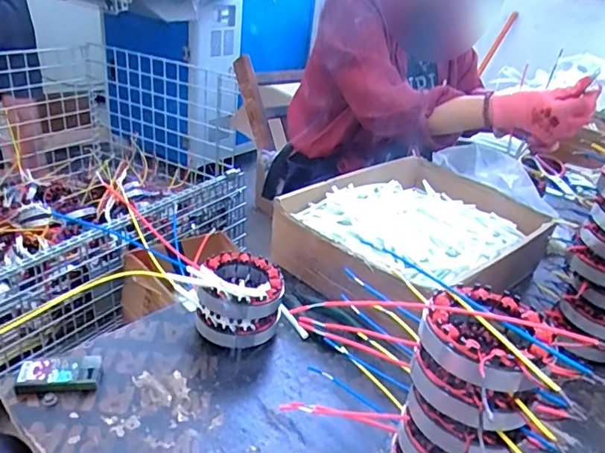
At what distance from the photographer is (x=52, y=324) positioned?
1.077 m

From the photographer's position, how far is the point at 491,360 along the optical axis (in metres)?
0.321

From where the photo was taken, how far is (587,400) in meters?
0.535

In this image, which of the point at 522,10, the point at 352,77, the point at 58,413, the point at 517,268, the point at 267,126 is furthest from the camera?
the point at 522,10

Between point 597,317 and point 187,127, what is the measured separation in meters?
1.305

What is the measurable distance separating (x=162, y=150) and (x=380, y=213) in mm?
1085

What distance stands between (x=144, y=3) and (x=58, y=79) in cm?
35.4

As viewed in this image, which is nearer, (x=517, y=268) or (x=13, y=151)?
(x=517, y=268)

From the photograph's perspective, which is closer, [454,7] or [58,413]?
[58,413]

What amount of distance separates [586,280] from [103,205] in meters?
1.171

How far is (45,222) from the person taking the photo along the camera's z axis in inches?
48.77

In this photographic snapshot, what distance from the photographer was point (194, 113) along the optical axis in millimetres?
1628

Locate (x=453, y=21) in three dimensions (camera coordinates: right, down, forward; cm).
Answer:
(30.3, -41.0, 104.4)

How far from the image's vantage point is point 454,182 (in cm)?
81.3

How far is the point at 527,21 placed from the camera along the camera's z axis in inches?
75.03

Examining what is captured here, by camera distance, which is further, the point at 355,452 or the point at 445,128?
the point at 445,128

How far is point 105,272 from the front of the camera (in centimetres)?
114.9

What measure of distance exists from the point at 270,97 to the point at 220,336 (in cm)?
96.5

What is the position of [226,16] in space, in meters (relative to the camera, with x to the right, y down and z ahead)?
(-0.280, -0.770, 1.912)

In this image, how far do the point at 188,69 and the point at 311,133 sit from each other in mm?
633

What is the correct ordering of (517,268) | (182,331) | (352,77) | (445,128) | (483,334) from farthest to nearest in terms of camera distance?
(352,77)
(445,128)
(517,268)
(182,331)
(483,334)

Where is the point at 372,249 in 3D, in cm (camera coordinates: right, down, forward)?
(7.7, 2.6, 57.5)

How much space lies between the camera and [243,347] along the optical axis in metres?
0.524
